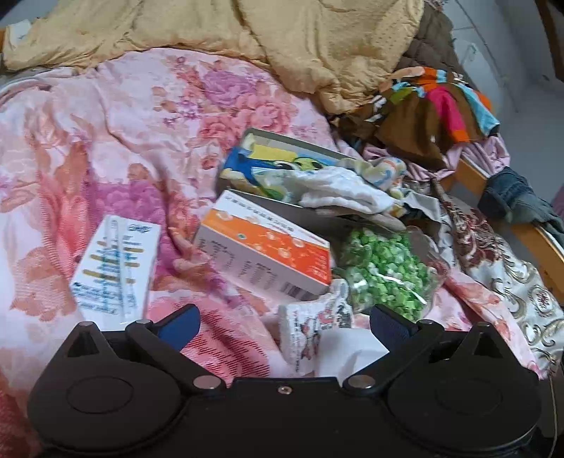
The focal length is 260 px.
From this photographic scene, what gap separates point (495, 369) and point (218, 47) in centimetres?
71.6

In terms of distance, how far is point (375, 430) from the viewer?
0.043 metres

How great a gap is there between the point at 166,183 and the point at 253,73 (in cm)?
47.3

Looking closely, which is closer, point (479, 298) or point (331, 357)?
point (331, 357)

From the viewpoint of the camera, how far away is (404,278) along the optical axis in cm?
27.3

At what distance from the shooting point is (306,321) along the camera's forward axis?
0.171 meters

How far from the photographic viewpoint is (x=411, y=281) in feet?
0.903

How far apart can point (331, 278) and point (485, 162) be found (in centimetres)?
65.1

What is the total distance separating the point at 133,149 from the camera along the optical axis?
0.298m

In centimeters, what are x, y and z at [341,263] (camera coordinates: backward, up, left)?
(-28.9, -2.3, -6.2)

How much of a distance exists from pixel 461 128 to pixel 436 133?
7.6 centimetres

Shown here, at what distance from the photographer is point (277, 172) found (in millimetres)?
359

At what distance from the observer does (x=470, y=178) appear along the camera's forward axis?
54.0cm

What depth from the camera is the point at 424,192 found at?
0.566m

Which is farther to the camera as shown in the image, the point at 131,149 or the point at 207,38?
the point at 207,38

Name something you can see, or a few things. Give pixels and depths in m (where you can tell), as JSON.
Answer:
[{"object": "tissue pack", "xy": [310, 334], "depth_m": 0.173}, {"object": "wooden bed rail", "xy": [529, 236]}, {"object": "orange-and-white box", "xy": [267, 251], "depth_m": 0.217}, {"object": "white patterned cloth", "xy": [345, 187], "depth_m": 0.279}, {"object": "white box", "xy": [116, 267], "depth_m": 0.145}, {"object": "colourful flat box", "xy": [274, 161], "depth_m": 0.459}]

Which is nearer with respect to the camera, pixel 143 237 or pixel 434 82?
pixel 143 237

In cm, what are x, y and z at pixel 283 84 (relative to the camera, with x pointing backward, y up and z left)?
(-59.4, 40.9, 0.5)
